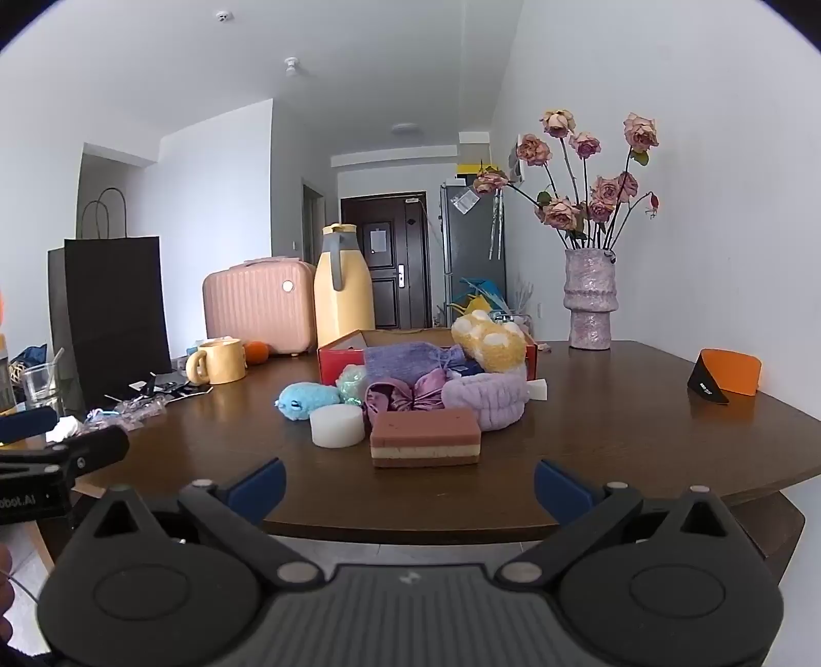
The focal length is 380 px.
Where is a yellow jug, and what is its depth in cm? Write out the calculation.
Position in the image: (344, 295)
Endpoints: (313, 287), (372, 282)
Apparent size = √((372 − 313)² + (287 − 282)²) = 59 px
Actual size ≈ 13.8 cm
Depth = focal length × actual size / apparent size = 380 × 13.8 / 59 = 88.9 cm
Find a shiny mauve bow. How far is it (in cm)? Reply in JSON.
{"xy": [406, 395], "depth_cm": 44.3}
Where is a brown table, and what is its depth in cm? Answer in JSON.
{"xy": [667, 390], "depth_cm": 50.3}
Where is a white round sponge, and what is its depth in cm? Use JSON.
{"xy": [337, 427], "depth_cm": 39.1}
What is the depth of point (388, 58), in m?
2.206
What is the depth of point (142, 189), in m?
2.880
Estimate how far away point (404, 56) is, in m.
2.187
